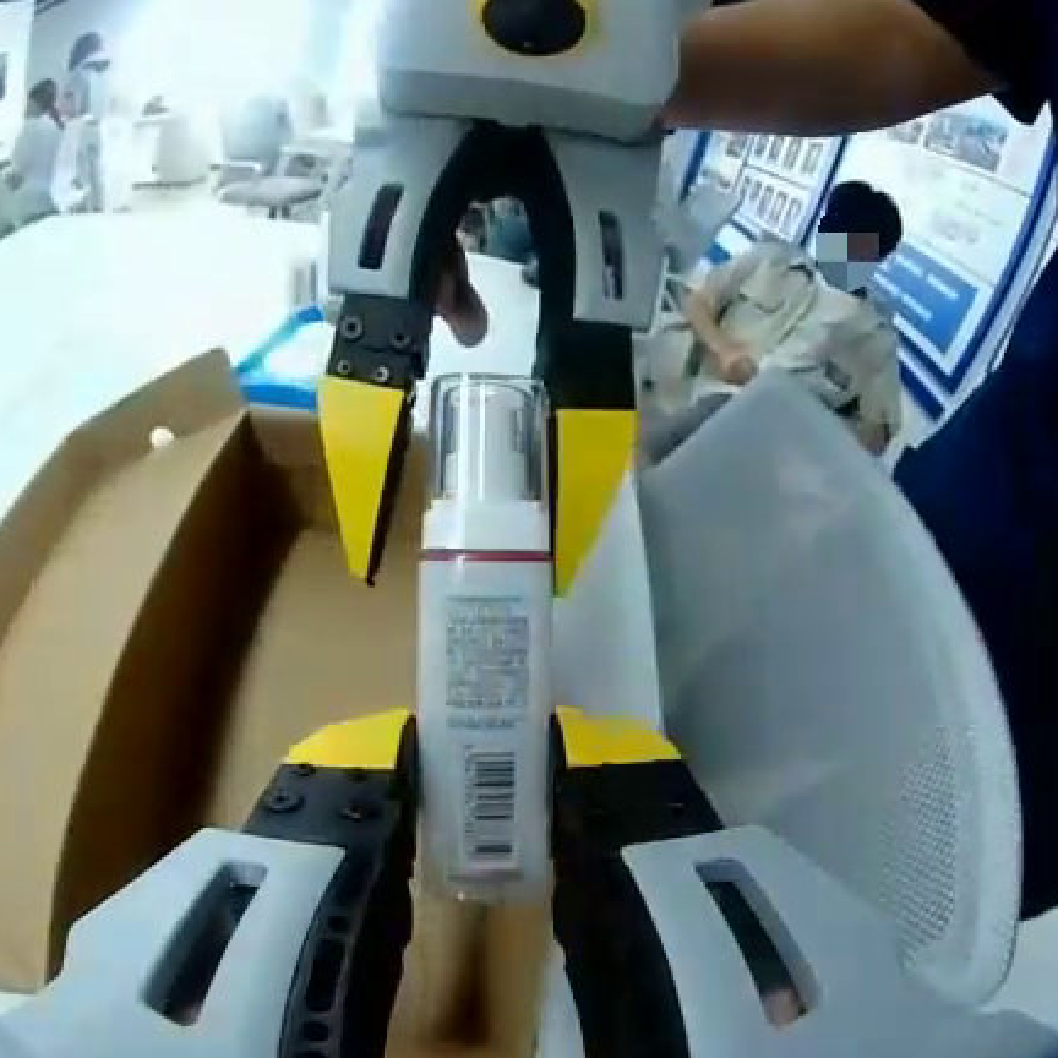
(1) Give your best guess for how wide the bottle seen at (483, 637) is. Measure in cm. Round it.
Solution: 3 cm
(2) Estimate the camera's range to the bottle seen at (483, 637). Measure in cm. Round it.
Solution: 10 cm
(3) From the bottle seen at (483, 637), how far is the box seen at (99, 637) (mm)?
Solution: 160 mm
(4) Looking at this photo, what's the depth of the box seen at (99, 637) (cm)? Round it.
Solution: 15 cm
